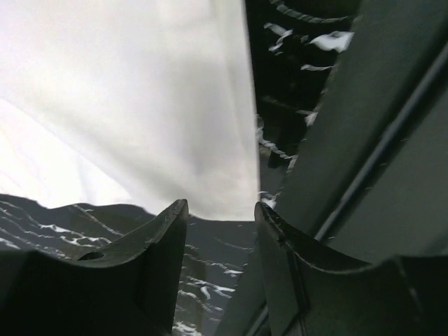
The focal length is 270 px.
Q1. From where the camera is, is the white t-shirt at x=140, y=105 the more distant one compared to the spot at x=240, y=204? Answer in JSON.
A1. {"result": false}

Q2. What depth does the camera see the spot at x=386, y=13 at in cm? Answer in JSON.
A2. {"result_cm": 10.2}

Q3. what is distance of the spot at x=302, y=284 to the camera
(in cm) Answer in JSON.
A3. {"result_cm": 6.5}

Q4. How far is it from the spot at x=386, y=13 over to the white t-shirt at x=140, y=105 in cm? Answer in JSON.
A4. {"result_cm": 12.6}

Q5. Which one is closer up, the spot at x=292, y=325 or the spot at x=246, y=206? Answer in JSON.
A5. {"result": "spot at x=292, y=325"}

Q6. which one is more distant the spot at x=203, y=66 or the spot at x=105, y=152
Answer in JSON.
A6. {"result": "spot at x=105, y=152"}

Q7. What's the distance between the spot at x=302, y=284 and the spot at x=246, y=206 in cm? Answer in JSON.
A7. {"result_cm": 12.0}

